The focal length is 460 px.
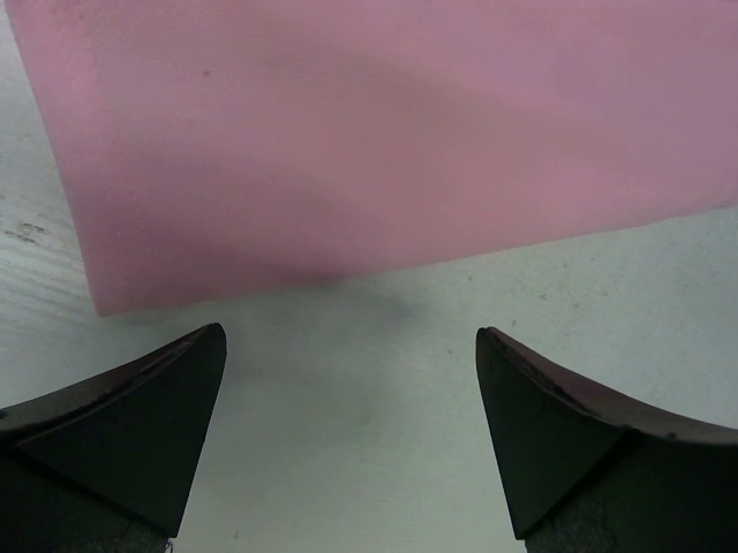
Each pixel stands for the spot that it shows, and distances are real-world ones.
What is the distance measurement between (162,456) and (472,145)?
15.3 centimetres

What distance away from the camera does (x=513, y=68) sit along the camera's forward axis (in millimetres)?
181

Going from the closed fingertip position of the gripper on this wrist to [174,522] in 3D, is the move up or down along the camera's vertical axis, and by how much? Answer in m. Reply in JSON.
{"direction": "down", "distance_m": 0.043}

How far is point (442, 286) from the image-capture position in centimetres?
19.6

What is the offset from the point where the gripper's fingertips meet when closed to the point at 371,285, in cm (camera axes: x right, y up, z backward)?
(0.7, 1.6, -3.4)

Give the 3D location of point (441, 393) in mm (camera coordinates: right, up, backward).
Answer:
(35, -52, -211)

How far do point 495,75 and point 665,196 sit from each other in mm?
121

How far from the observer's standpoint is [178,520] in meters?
0.11

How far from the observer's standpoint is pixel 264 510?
0.19 meters

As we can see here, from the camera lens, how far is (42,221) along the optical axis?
0.14m

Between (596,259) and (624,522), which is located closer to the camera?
(624,522)

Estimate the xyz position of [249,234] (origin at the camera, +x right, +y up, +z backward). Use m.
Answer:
(-0.041, 0.017, -0.160)

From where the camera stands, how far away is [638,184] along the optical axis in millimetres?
222

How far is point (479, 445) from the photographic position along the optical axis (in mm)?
229

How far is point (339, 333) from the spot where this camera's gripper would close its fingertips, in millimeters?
35

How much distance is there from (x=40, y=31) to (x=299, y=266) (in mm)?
102

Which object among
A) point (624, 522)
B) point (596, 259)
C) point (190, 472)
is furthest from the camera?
point (596, 259)

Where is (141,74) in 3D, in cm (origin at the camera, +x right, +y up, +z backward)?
(-6.8, 6.3, -13.6)

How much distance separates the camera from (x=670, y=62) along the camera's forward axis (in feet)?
0.69

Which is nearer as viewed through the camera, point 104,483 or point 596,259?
point 104,483

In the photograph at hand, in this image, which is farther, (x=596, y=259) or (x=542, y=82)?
(x=596, y=259)

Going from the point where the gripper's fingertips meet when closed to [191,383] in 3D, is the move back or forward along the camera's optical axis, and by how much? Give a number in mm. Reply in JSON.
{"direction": "back", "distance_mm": 28}

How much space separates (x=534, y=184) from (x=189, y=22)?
0.482ft

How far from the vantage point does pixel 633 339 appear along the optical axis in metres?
0.25

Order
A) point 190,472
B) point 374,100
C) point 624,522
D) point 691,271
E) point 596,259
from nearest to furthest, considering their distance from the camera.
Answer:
point 624,522 < point 190,472 < point 374,100 < point 596,259 < point 691,271

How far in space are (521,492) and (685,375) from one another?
239 mm

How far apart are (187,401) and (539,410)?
0.09 m
